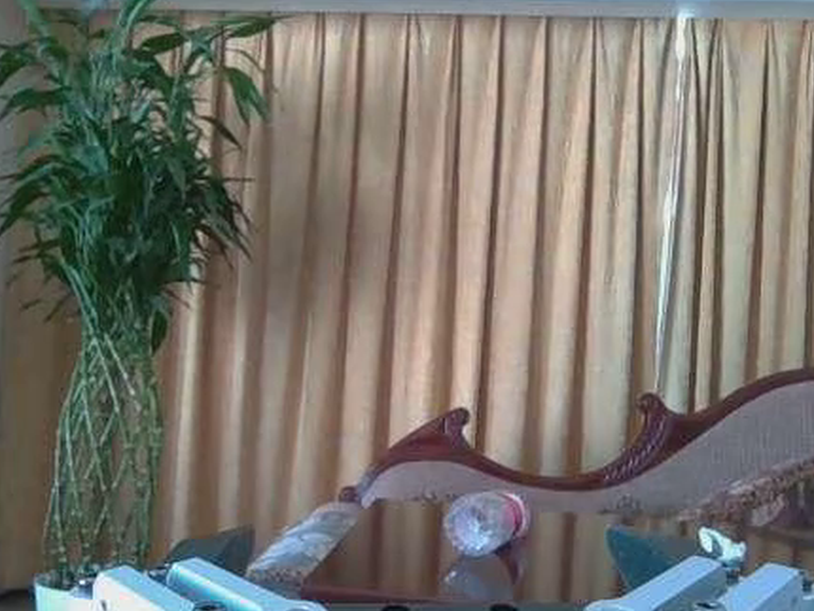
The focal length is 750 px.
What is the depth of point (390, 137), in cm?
276.9
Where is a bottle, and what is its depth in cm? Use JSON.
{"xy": [481, 523], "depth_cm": 74.9}
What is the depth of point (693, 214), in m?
2.662
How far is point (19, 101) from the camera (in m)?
2.094
